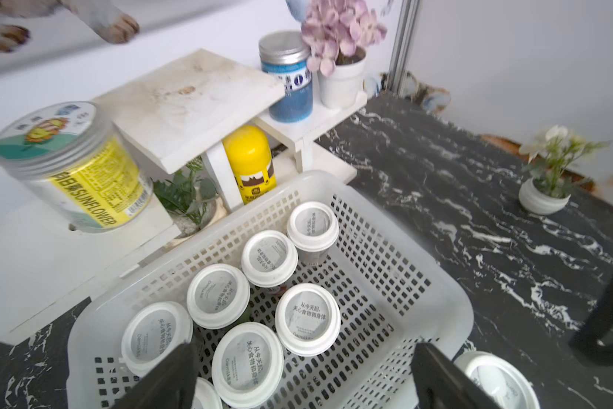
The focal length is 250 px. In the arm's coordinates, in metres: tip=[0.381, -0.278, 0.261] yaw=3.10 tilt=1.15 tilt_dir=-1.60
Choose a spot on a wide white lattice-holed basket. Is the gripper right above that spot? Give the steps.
Wide white lattice-holed basket: at (447, 298)
Where the gripper would land: (312, 406)
Error right in the picture ≈ 0.142 m
Error up in the picture ≈ 0.080 m
Picture right, in the arm's axes = (cos(yaw), sin(yaw)) = (cos(3.10), sin(3.10)) = (-0.999, 0.042)
Picture up, in the arm's axes = (-sin(yaw), cos(yaw)) = (-0.042, -0.999)
Move = error right × picture right + error up × picture up = 0.142 × (-0.999, 0.042) + 0.080 × (-0.042, -0.999) = (-0.145, -0.074) m
New position = tip + move = (0.381, -0.278) + (-0.145, -0.074) = (0.236, -0.352) m
Distance to move = √((-0.145)² + (-0.074)²) = 0.163 m
Lined up (within 0.02 m)? 0.163 ≥ 0.02, so no
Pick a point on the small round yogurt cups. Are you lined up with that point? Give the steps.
Small round yogurt cups: at (307, 319)
Where the gripper would land: (312, 406)
Error right in the picture ≈ -0.005 m
Error up in the picture ≈ 0.068 m
Picture right, in the arm's axes = (cos(yaw), sin(yaw)) = (cos(3.10), sin(3.10)) = (-0.999, 0.042)
Picture up, in the arm's axes = (-sin(yaw), cos(yaw)) = (-0.042, -0.999)
Move = error right × picture right + error up × picture up = -0.005 × (-0.999, 0.042) + 0.068 × (-0.042, -0.999) = (0.002, -0.068) m
New position = tip + move = (0.381, -0.278) + (0.002, -0.068) = (0.383, -0.346) m
Distance to move = √(0.002² + (-0.068)²) = 0.068 m
Lined up (within 0.02 m)? 0.068 ≥ 0.02, so no
